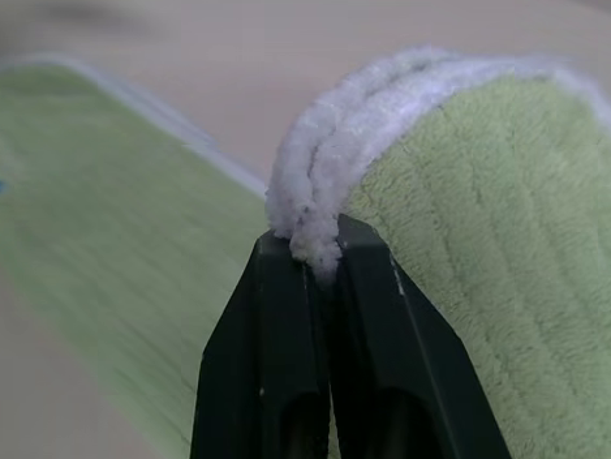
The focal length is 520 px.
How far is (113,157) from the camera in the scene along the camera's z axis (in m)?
0.248

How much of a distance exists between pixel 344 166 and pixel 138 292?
0.137 meters

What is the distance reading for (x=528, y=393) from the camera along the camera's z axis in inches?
4.40

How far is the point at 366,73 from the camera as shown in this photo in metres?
0.103

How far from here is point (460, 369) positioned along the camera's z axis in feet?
0.216

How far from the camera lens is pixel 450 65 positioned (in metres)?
0.112

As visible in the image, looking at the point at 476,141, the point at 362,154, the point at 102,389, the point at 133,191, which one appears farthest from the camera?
the point at 133,191

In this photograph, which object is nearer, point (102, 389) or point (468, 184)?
point (468, 184)

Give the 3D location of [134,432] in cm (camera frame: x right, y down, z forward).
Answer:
(-5.5, 6.6, 16.4)

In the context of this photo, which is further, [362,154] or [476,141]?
[476,141]

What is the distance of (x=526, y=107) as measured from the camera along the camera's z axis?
0.118 m

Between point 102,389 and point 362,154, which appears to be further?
point 102,389

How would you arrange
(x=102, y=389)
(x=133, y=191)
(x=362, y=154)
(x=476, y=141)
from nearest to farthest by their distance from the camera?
(x=362, y=154) → (x=476, y=141) → (x=102, y=389) → (x=133, y=191)

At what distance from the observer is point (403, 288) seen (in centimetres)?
7.2

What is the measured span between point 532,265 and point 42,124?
0.248 metres

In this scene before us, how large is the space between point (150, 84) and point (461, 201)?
0.767ft

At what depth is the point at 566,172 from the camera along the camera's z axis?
122 millimetres

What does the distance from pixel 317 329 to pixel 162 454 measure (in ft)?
0.389

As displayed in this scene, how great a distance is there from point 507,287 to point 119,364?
0.132 m

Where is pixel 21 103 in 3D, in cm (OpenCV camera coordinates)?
(-16.1, -7.1, 27.3)

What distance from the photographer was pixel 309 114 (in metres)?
0.095

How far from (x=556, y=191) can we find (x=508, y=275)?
0.023m

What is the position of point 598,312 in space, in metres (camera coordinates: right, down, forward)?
(0.067, 0.019, 0.124)
